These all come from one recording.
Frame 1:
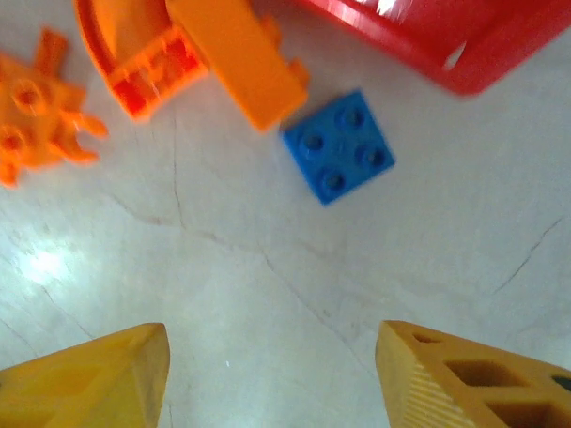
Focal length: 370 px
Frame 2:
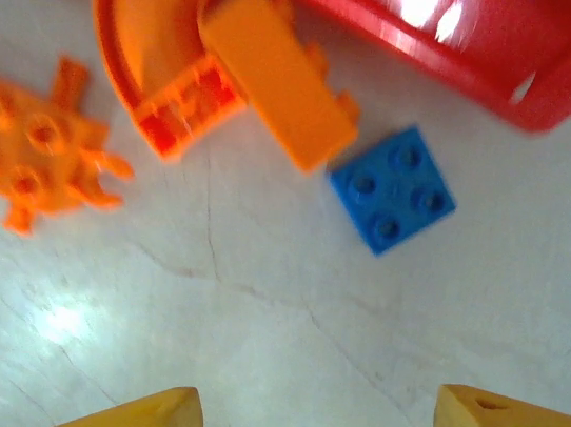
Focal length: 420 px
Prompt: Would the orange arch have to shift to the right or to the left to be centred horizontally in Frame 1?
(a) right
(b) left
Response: (a)

